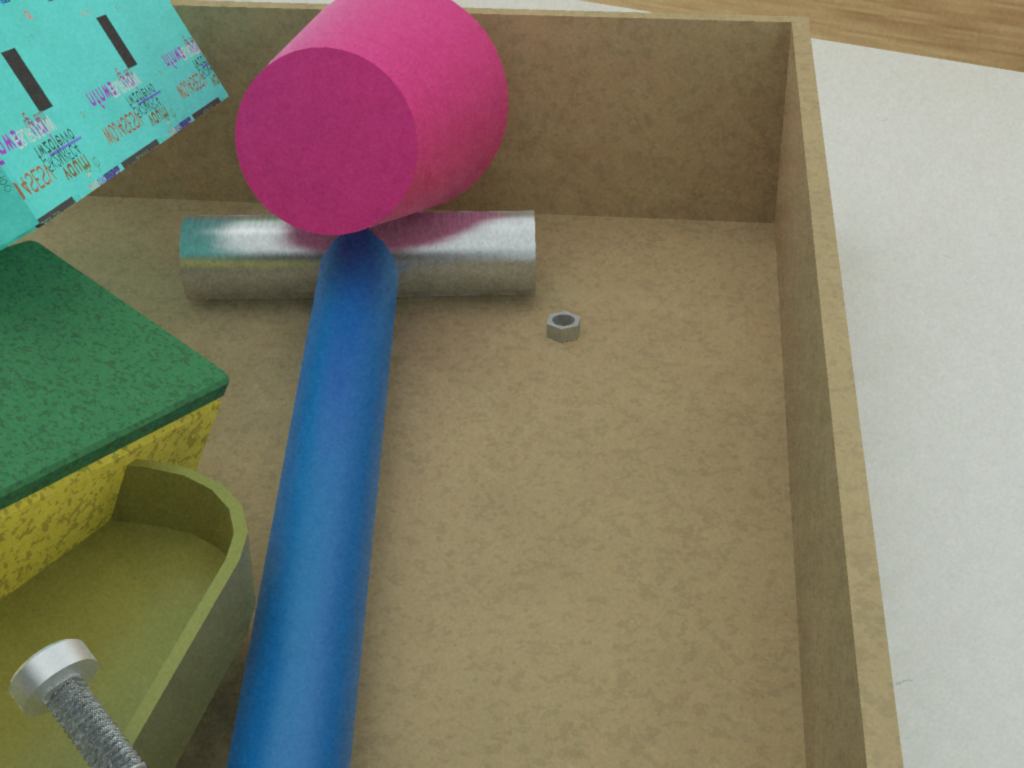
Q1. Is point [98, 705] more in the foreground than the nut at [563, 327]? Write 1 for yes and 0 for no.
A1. 1

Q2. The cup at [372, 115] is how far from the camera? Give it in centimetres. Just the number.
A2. 44.2

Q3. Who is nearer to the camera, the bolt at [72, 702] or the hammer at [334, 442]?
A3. bolt

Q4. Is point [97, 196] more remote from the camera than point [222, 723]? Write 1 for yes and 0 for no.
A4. 1

